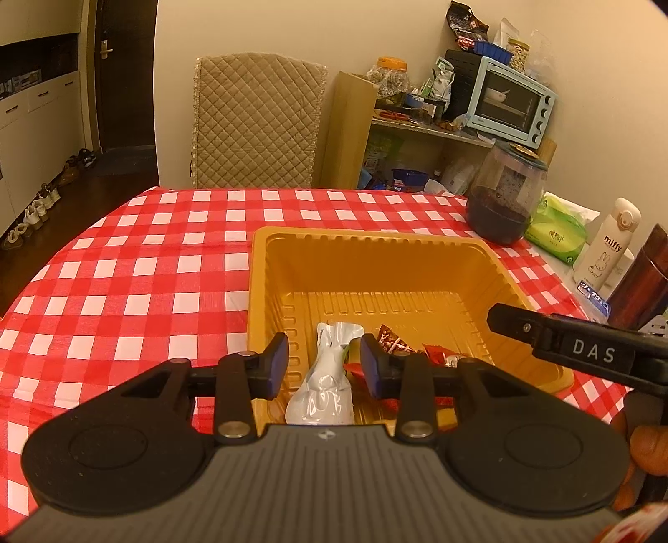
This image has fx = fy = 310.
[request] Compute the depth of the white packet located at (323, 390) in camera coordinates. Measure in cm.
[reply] Its depth is about 21.5 cm.
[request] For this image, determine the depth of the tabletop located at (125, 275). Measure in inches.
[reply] Maybe 11.8 in.
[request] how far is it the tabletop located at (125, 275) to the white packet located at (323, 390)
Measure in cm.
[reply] Approximately 25.3 cm.
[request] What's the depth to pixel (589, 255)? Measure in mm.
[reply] The camera is 413 mm from pixel (589, 255).
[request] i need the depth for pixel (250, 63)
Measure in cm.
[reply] Somewhere near 80.8 cm.
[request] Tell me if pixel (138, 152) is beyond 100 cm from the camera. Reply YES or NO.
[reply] YES.
